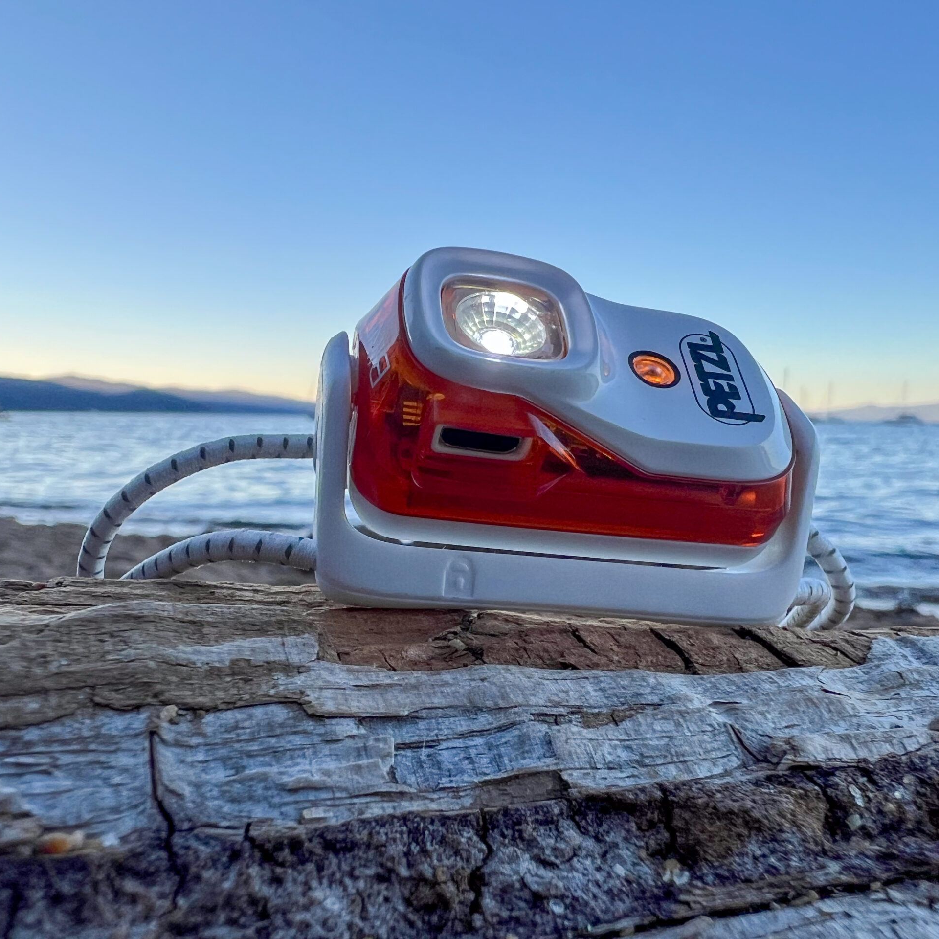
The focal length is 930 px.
Q: Depth to the lamp lens, please. I need it in cm. Format: JSON
A: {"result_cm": 11.0}
Q: distance from camera to the spot at pixel 687,756 in cm? Format: JSON
A: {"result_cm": 8.5}
Q: Can you tell how far the orange translucent body is from the camera in cm? Format: JSON
A: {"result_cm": 10.5}
